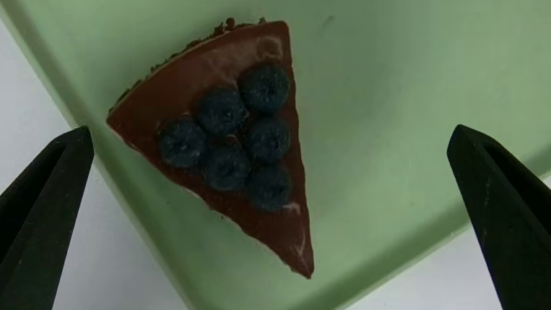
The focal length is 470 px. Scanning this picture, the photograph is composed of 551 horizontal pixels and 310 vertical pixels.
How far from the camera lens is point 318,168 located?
0.207 metres

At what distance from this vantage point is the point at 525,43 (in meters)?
0.227

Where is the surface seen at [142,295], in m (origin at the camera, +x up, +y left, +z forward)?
(-0.060, 0.057, 0.194)

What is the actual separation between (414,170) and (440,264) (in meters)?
0.047

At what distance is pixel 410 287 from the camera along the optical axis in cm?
22.2

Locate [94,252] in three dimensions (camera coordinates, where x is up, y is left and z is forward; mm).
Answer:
(-41, 75, 188)

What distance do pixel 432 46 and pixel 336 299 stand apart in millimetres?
120

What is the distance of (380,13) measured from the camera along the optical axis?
21.0cm

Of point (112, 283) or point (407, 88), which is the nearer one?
point (112, 283)

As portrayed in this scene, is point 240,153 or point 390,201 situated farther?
point 390,201

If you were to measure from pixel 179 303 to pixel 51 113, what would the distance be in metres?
0.096

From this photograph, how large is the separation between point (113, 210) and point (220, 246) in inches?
1.88

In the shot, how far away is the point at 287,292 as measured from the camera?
20.7cm

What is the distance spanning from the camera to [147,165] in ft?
0.624

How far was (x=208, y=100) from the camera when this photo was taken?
156mm

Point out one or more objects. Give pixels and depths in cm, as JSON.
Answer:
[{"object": "cake slice", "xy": [227, 139], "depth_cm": 16.3}]

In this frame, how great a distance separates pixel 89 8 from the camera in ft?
0.594

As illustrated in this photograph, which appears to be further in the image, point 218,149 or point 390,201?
point 390,201
